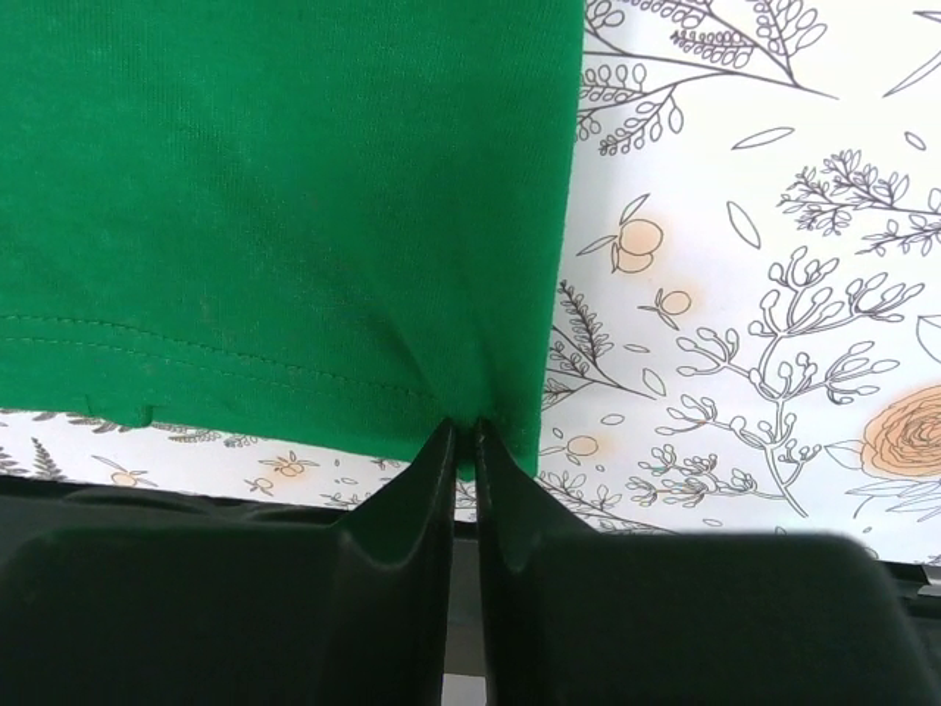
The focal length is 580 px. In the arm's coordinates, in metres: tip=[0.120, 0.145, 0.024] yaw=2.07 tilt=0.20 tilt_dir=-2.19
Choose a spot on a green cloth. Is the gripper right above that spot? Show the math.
Green cloth: at (283, 212)
Spot straight below the gripper: (466, 426)
Offset right in the image ≈ -0.042 m
Offset up in the image ≈ 0.053 m
Image right, in the arm's axes = (cos(yaw), sin(yaw)) = (cos(2.07), sin(2.07)) = (-0.479, 0.878)
Image up, in the arm's axes = (-sin(yaw), cos(yaw)) = (-0.878, -0.479)
Move = offset right × image right + offset up × image up = -0.042 × (-0.479, 0.878) + 0.053 × (-0.878, -0.479) = (-0.026, -0.062) m
Goal = tip + move = (0.120, 0.145) + (-0.026, -0.062) = (0.094, 0.083) m
Distance to move = √((-0.026)² + (-0.062)²) = 0.067 m
Lined up (within 0.02 m)? 0.067 ≥ 0.02, so no
